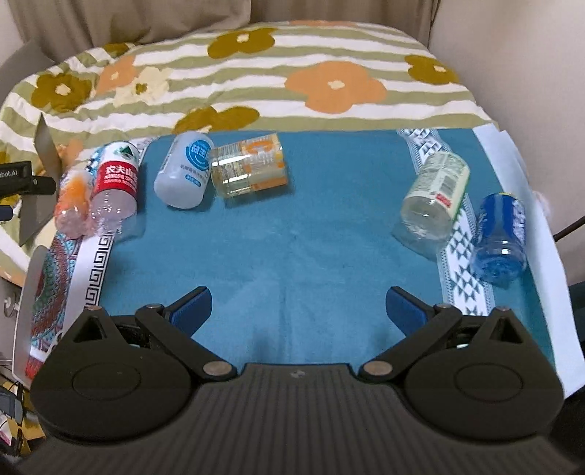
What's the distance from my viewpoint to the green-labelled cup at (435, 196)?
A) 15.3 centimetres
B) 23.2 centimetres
B
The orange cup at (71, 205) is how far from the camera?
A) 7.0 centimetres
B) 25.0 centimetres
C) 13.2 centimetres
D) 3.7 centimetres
B
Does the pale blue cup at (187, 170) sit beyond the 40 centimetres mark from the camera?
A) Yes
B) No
B
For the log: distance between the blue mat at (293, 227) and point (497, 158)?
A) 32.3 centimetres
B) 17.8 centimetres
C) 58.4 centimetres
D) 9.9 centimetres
A
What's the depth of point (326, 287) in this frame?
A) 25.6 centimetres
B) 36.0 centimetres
A
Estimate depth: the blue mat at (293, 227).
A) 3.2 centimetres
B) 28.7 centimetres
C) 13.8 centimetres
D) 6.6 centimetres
B
